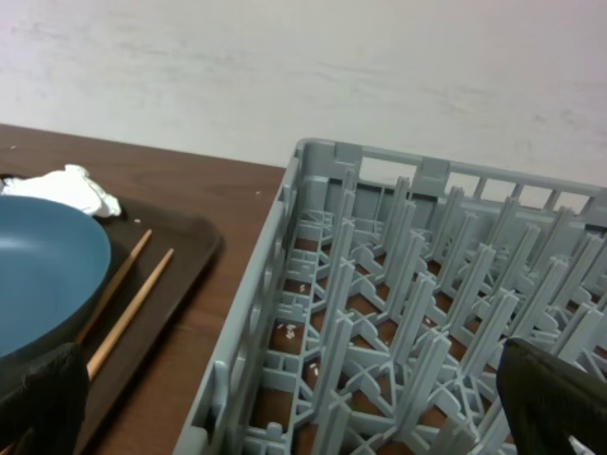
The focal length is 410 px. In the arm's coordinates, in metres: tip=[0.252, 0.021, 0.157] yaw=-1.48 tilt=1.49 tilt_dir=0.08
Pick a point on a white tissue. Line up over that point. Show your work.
White tissue: pixel (67, 187)
Spot straight below the gripper: below the picture
Gap right in the picture ~ -0.221 m
Gap up in the picture ~ 0.319 m
Picture right, in the arm's axes = (cos(yaw), sin(yaw)) = (cos(-1.48), sin(-1.48)) = (0.091, -0.996)
Picture up, in the arm's axes = (-sin(yaw), cos(yaw)) = (0.996, 0.091)
Move = gap right * picture right + gap up * picture up = -0.221 * (0.091, -0.996) + 0.319 * (0.996, 0.091) = (0.298, 0.249) m
New position = tip + move = (0.252, 0.021) + (0.298, 0.249) = (0.550, 0.270) m
Distance to move = sqrt(0.298**2 + 0.249**2) = 0.388 m
Lined up before the move (within 0.02 m)? 0.388 >= 0.02, so no
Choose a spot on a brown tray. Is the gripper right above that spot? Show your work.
Brown tray: pixel (185, 233)
Spot straight below the gripper: below the picture
Gap right in the picture ~ -0.098 m
Gap up in the picture ~ 0.308 m
Picture right, in the arm's axes = (cos(yaw), sin(yaw)) = (cos(-1.48), sin(-1.48)) = (0.091, -0.996)
Picture up, in the arm's axes = (-sin(yaw), cos(yaw)) = (0.996, 0.091)
Move = gap right * picture right + gap up * picture up = -0.098 * (0.091, -0.996) + 0.308 * (0.996, 0.091) = (0.298, 0.126) m
New position = tip + move = (0.252, 0.021) + (0.298, 0.126) = (0.550, 0.147) m
Distance to move = sqrt(0.298**2 + 0.126**2) = 0.324 m
Lined up (within 0.02 m)? 0.324 >= 0.02, so no
